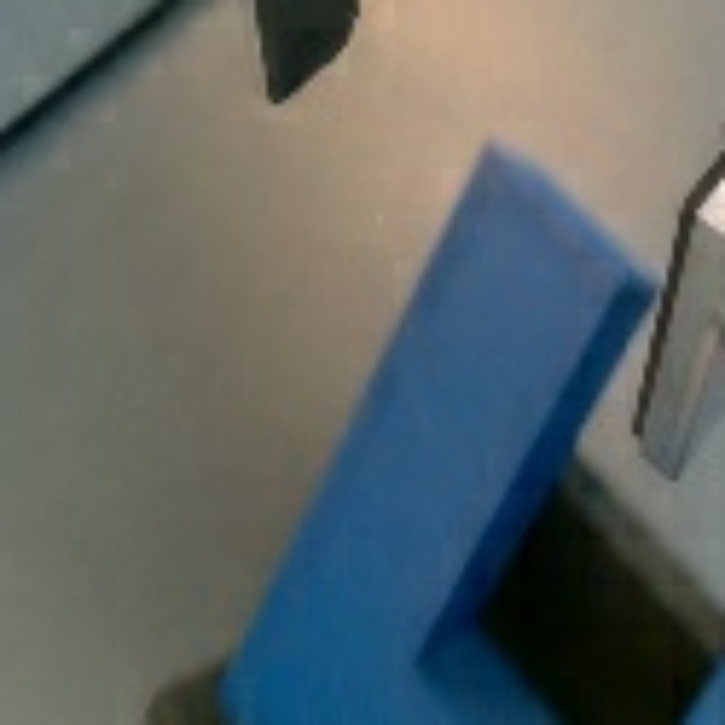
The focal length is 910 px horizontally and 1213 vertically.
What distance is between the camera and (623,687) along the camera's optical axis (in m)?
0.178

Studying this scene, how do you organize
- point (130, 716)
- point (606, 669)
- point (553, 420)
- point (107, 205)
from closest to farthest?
point (553, 420) < point (606, 669) < point (130, 716) < point (107, 205)

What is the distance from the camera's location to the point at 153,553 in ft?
0.754

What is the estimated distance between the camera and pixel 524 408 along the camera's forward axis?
0.492 feet

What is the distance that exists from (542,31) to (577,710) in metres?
0.174

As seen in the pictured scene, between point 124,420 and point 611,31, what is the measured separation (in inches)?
7.00

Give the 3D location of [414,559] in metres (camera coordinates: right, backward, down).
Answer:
(0.009, -0.160, 0.026)

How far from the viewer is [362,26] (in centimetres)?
29.8

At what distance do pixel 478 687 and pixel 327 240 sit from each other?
0.412 feet

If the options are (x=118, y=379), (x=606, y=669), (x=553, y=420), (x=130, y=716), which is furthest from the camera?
(x=118, y=379)

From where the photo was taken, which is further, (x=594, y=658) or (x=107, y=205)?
(x=107, y=205)

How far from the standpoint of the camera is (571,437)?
164 mm

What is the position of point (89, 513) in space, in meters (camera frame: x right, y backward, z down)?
(-0.069, -0.235, 0.029)

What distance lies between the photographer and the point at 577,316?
146 mm

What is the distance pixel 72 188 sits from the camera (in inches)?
10.90

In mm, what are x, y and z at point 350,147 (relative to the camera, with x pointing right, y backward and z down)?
(-3, -278, -49)

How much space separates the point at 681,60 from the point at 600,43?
26 millimetres

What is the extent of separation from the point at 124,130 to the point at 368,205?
7.9cm

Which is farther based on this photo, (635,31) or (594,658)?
(635,31)

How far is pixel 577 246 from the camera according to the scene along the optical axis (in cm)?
14.6

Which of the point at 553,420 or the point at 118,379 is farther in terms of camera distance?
the point at 118,379

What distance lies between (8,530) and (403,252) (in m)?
0.119

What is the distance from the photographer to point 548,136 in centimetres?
27.6
